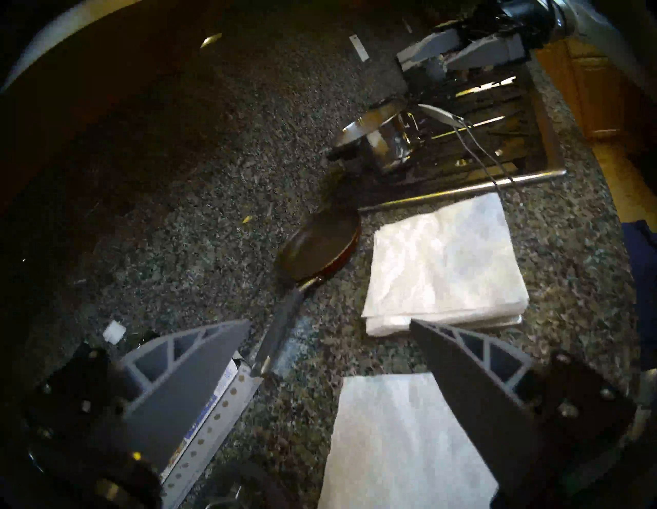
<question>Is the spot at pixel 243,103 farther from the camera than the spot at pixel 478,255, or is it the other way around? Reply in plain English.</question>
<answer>The spot at pixel 243,103, I'd say.</answer>
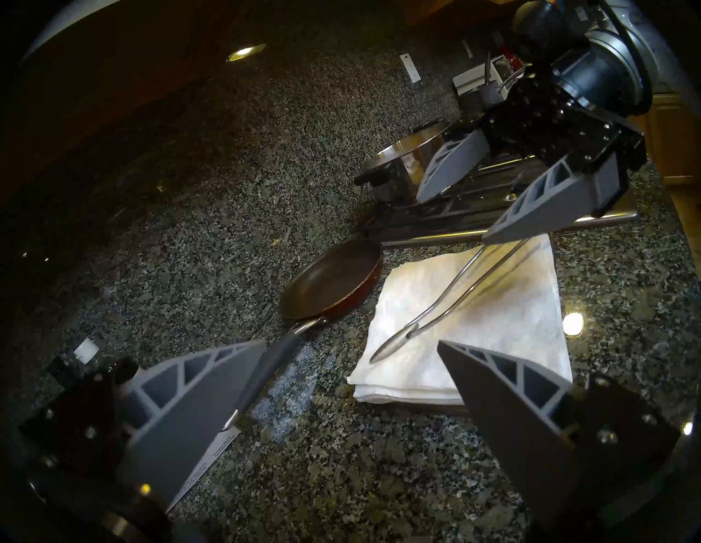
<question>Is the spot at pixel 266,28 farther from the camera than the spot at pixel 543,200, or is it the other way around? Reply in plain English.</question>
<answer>The spot at pixel 266,28, I'd say.</answer>
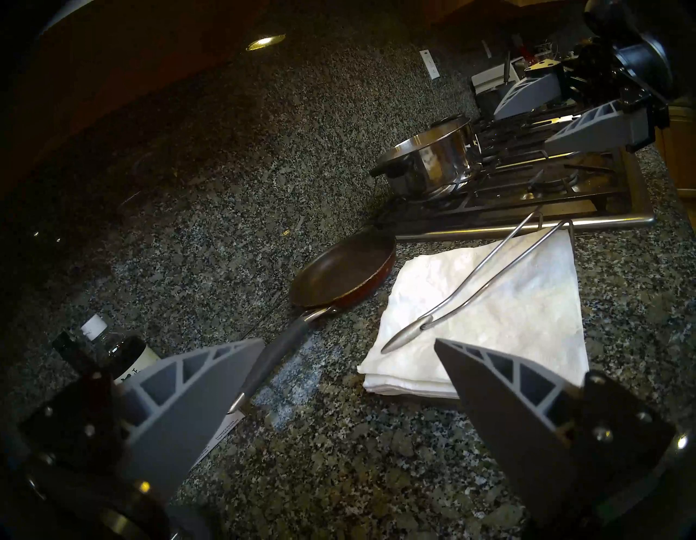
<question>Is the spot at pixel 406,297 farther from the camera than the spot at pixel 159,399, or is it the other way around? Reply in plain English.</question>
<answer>The spot at pixel 406,297, I'd say.</answer>
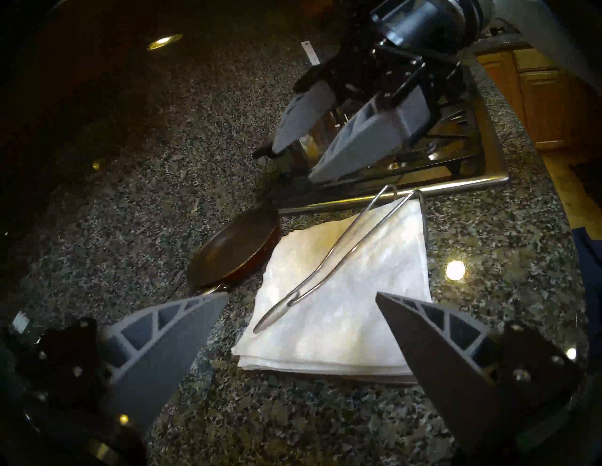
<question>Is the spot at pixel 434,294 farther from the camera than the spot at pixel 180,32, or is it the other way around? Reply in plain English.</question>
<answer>The spot at pixel 180,32, I'd say.</answer>
